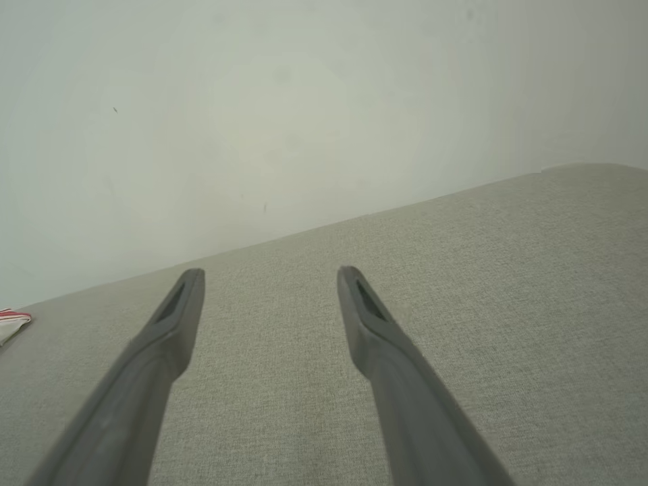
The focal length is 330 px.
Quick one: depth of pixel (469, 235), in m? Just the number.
0.349
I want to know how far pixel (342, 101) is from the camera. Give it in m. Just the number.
0.551
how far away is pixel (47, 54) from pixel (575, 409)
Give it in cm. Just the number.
78.4
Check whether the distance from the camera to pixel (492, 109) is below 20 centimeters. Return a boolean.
False
